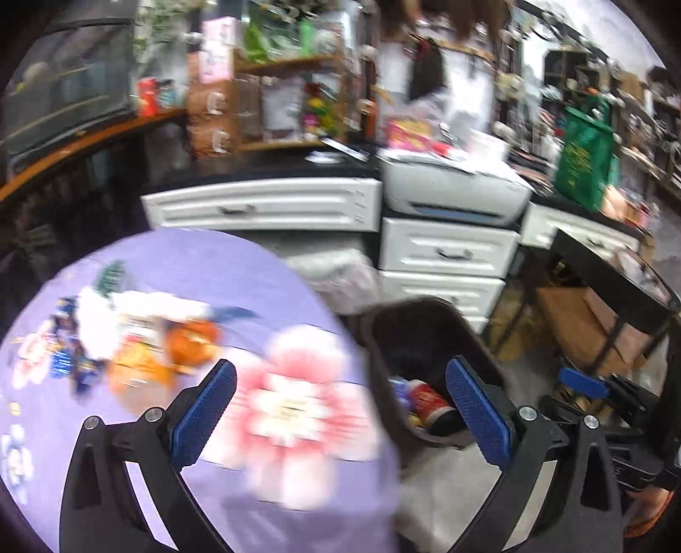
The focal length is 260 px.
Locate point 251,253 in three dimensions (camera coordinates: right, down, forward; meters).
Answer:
(-0.128, -0.046, 0.359)

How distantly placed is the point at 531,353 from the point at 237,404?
1.31 metres

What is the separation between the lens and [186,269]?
331 mm

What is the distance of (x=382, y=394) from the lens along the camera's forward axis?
400 mm

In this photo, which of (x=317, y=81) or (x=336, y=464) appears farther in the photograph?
(x=317, y=81)

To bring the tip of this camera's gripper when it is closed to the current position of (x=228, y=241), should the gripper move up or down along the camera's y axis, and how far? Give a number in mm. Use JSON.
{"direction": "up", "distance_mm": 105}

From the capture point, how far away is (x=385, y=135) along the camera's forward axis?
0.63 metres

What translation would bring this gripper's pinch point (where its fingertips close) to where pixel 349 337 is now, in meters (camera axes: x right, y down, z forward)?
(0.009, 0.017, 0.125)

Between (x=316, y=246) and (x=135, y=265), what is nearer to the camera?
(x=135, y=265)

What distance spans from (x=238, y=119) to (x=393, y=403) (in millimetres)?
986

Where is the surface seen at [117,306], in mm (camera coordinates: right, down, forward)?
(-219, 21, 186)

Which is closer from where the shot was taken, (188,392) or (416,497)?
(188,392)

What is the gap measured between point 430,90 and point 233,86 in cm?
69.8

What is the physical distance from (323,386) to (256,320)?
0.343 feet

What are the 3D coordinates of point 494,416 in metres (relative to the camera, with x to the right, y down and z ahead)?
(0.049, 0.042, 0.065)

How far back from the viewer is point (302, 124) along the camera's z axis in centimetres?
74.5

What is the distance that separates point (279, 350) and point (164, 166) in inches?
53.01

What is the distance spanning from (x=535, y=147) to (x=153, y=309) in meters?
1.25

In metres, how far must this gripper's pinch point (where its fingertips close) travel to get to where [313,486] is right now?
0.10

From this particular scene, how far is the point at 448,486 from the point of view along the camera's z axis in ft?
2.04

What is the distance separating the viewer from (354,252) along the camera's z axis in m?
0.76

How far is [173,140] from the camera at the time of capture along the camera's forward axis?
923mm

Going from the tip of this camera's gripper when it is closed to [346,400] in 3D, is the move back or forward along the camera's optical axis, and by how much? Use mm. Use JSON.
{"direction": "forward", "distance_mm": 64}

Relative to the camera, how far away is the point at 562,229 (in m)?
0.63

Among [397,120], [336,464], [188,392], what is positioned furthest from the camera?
[397,120]

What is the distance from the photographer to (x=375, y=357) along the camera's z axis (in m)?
0.42

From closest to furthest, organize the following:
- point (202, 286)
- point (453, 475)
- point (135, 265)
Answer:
point (202, 286)
point (135, 265)
point (453, 475)
